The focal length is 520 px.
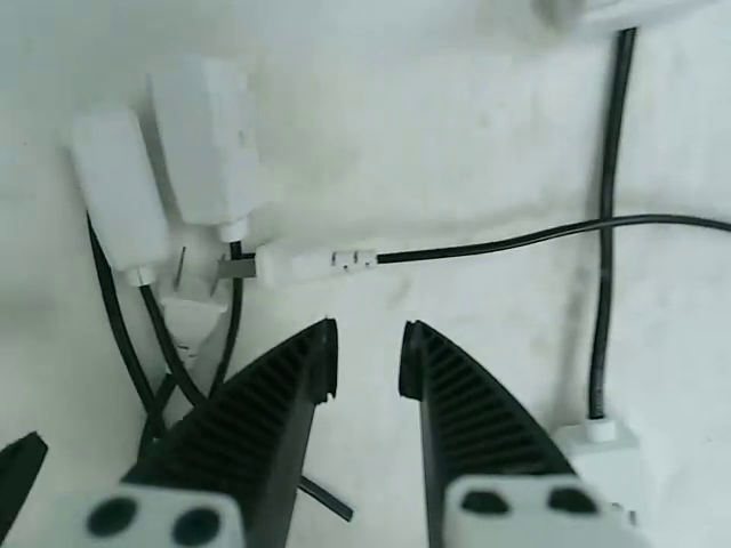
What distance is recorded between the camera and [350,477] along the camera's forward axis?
0.217 m

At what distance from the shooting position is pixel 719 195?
17.0cm

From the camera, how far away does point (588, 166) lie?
17.3 centimetres

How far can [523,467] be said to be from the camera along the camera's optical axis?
8.2 cm

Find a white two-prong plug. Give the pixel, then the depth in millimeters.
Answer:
(310, 266), 178 millimeters

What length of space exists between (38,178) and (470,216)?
0.538ft

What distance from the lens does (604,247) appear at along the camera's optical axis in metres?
0.175

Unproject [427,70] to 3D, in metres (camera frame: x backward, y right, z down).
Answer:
(-0.171, 0.022, -0.065)

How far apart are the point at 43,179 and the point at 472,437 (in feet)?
0.621

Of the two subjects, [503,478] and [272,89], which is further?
[272,89]

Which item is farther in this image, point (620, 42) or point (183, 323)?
point (183, 323)

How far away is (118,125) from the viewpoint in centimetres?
15.3

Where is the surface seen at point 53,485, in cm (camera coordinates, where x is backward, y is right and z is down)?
(-23.6, -13.9, 10.0)

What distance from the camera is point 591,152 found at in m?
0.172

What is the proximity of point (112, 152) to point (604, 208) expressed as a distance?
15.5 cm

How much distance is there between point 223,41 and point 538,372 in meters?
0.165

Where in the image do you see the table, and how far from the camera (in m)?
(480, 137), 0.176 m

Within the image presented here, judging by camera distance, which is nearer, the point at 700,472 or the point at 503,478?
the point at 503,478

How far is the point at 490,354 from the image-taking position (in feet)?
0.640
